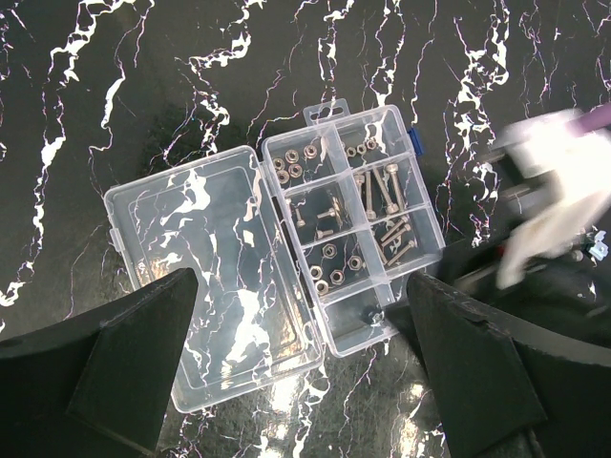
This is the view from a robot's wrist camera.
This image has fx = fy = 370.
**Question:** Tell me which way, left or right, the TCP should go for the lid seen at column 202, row 215.
**Answer:** left

**Question:** How far forward of the tool tip is the lid seen at column 202, row 215, along the tool axis, in inches? Round it.
**Answer:** about 6in

